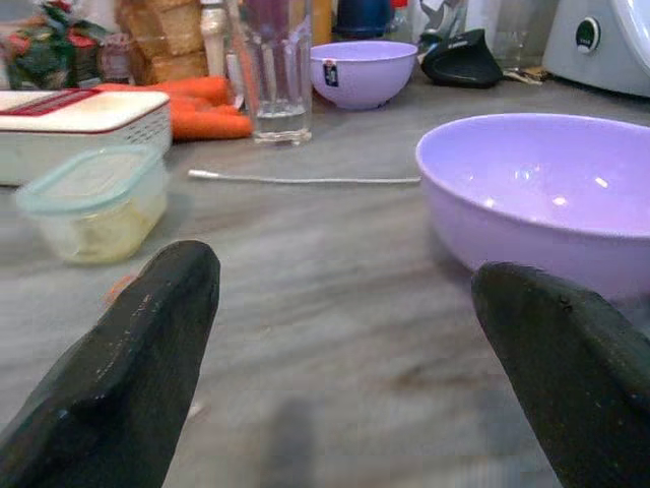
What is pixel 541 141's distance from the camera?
228 mm

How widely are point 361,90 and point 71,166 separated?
11.64 inches

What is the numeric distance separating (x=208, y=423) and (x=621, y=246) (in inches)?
5.72

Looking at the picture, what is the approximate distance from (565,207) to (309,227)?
141mm

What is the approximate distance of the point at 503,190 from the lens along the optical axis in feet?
0.75

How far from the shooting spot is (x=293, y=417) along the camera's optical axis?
142 millimetres

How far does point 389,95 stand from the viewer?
45.3 cm

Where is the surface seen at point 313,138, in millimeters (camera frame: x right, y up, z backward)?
(-14, 96, -382)

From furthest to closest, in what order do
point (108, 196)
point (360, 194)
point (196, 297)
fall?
point (360, 194), point (108, 196), point (196, 297)

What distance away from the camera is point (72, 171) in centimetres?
23.1

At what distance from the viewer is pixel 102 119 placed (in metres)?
0.29

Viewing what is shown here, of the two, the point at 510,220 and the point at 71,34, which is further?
the point at 71,34

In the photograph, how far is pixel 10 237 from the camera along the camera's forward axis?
0.25 metres

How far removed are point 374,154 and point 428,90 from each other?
0.23m

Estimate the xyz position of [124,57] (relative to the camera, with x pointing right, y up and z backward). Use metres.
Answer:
(-0.235, 0.215, -0.475)

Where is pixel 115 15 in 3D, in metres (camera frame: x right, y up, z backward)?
(-0.242, 0.258, -0.467)

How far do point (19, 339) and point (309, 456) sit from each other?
138mm

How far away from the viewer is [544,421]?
0.08 metres

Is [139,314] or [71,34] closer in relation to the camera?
[139,314]

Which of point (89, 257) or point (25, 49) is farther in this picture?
point (25, 49)

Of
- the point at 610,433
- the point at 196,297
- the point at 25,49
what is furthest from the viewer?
the point at 25,49

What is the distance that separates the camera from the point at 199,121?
37.7 centimetres

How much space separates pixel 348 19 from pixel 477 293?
526 mm
